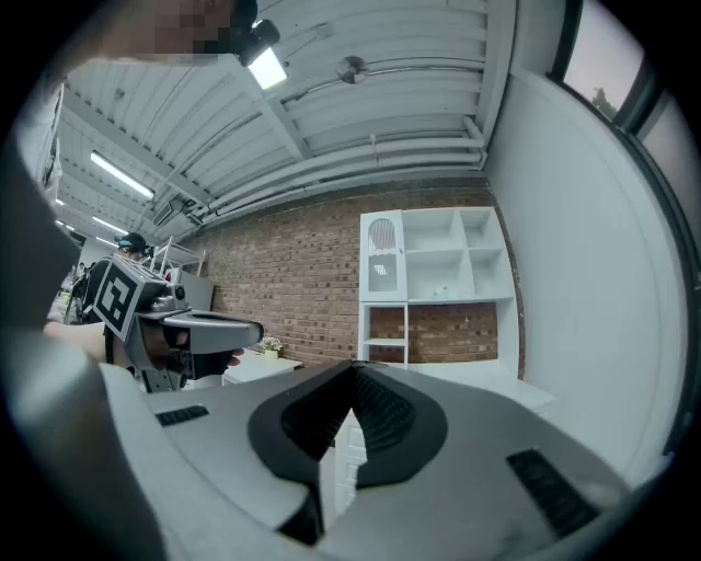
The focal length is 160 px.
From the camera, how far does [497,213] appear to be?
3.859 feet

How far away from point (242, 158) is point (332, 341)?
2.361 m

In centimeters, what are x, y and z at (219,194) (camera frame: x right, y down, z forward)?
(-218.0, -139.5, 212.8)

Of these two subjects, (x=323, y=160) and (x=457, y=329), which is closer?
(x=457, y=329)

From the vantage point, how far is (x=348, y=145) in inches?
59.14

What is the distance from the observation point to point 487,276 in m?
1.020

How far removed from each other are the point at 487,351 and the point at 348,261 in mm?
1361

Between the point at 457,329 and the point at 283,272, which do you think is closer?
the point at 457,329

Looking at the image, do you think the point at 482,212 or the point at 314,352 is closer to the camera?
the point at 482,212

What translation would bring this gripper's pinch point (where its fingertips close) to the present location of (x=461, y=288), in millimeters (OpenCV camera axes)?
(756, 14, 897)

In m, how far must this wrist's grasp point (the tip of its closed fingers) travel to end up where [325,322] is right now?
1.340

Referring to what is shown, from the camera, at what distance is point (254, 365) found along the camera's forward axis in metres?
1.073

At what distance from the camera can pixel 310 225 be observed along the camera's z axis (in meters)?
1.703

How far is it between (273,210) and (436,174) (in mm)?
1975

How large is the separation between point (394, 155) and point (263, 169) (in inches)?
64.64

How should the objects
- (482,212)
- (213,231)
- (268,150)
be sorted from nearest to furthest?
(482,212)
(268,150)
(213,231)

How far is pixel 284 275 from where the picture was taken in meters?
1.632

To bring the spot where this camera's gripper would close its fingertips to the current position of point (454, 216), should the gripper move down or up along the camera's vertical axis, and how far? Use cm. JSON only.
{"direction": "up", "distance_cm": 50.6}

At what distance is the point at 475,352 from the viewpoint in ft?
3.315

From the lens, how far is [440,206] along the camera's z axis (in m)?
1.356

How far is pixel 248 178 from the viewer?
74.24 inches

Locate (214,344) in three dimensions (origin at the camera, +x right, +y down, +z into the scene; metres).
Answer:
(-0.133, 0.064, 0.126)

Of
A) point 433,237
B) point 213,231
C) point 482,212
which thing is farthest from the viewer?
point 213,231

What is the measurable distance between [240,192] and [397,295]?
206.6 cm

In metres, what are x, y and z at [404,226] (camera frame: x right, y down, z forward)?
(0.422, -0.418, 1.247)

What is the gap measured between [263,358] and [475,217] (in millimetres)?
2069

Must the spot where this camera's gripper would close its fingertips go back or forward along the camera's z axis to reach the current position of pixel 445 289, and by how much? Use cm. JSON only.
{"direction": "forward", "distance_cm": 83.5}
